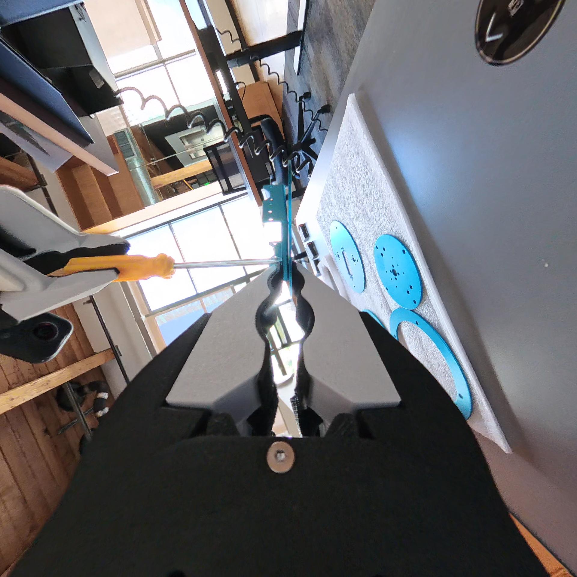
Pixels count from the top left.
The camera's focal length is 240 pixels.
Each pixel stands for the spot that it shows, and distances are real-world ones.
distance between point (136, 157) and point (25, 172) ... 125.2 centimeters.
3D dist point (362, 193) to point (171, 473) ... 26.8 centimeters.
distance from point (21, 117) to point (184, 93) ... 421.5 centimeters.
